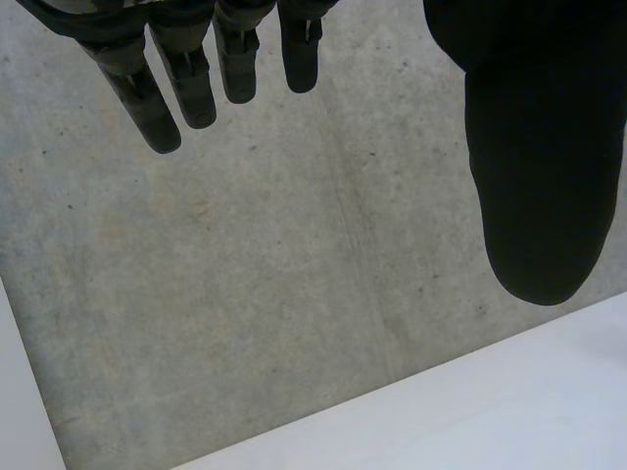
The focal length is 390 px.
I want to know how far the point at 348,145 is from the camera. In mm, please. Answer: 699 millimeters
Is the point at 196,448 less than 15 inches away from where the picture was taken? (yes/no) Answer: no
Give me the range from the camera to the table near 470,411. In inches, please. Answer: 23.0 inches
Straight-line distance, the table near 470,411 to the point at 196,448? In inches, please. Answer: 18.0 inches
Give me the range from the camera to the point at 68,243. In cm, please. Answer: 60.3 centimeters
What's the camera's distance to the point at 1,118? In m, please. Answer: 0.576 meters
